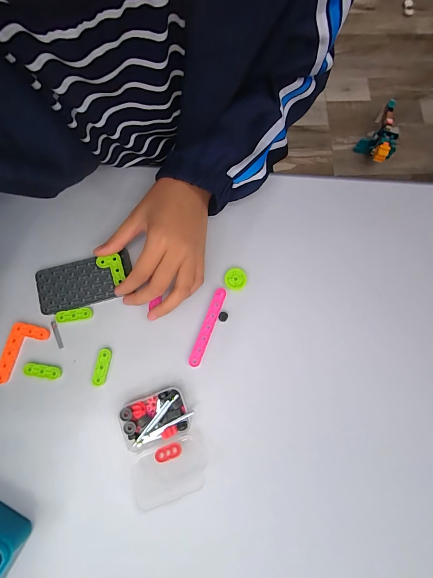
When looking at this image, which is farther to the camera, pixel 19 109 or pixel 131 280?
pixel 131 280

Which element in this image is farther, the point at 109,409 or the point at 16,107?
the point at 109,409

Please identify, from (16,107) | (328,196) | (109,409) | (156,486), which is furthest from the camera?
(328,196)

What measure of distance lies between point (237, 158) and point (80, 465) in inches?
13.53

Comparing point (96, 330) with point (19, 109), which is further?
point (96, 330)

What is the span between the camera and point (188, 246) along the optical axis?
283 mm

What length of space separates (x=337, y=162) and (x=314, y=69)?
0.848 metres

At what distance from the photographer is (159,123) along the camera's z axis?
0.890 ft

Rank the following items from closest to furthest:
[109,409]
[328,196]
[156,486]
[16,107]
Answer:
1. [16,107]
2. [156,486]
3. [109,409]
4. [328,196]

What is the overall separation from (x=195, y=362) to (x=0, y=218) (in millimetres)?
272

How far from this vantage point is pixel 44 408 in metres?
0.297

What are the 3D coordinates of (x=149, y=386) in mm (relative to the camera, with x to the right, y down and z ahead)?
(-69, 101, 302)

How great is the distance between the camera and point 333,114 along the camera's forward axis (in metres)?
1.146

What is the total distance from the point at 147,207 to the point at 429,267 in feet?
1.179

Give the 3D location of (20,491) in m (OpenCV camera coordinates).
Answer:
(-0.189, 0.195, 0.281)

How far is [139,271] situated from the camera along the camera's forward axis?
0.923 feet

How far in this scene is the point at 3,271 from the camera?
1.053 feet

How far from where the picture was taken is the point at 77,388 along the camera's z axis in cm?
29.9

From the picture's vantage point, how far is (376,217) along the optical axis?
0.480 m

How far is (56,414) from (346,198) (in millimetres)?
560

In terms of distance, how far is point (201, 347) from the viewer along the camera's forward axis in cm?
30.5

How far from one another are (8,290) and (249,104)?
324 mm

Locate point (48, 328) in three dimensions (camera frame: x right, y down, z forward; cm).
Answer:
(-17.8, 4.2, 30.9)
